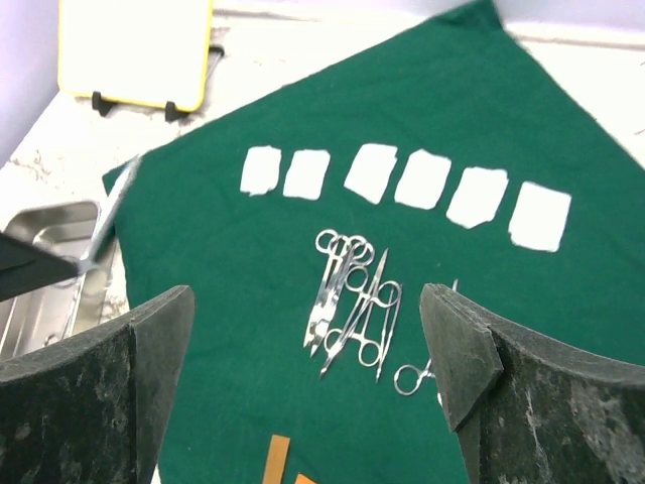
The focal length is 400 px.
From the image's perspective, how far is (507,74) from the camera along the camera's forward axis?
1.639 feet

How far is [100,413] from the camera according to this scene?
3.33 inches

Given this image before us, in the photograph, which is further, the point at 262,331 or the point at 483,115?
the point at 483,115

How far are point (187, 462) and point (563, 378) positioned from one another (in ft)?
1.396

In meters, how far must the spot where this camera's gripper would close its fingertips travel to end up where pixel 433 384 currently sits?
0.277

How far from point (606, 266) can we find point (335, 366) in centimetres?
28.3

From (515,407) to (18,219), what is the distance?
2.152ft

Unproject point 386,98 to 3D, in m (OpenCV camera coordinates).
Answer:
(0.082, -0.193, 0.525)

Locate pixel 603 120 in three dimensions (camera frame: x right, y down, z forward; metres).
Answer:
(0.319, -0.141, 0.448)

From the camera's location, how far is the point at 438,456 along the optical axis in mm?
350

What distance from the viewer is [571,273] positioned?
0.386 meters

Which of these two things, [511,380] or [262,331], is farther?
[262,331]

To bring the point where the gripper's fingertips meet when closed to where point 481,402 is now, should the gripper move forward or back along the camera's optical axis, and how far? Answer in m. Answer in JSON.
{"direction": "back", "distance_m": 0.053}

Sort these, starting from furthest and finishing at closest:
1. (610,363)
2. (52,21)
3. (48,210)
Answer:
1. (52,21)
2. (48,210)
3. (610,363)

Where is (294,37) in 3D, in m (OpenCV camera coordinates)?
(-0.047, -0.325, 0.623)

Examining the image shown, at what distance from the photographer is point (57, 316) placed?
507mm

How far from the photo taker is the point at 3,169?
0.653 meters

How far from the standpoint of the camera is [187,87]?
1.843 feet

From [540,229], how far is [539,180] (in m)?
0.059

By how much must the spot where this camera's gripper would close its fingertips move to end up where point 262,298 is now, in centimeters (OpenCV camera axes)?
(-6.3, 4.4, 30.2)

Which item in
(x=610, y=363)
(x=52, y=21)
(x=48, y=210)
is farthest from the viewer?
(x=52, y=21)

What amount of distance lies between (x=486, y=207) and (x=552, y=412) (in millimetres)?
398

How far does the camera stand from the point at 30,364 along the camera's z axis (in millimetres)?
76

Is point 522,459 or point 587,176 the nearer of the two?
point 522,459

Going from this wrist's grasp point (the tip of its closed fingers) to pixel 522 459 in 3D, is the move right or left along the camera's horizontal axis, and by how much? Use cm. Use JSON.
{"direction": "right", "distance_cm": 4.6}

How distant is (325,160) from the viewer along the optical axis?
1.660ft

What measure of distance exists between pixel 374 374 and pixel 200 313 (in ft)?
0.694
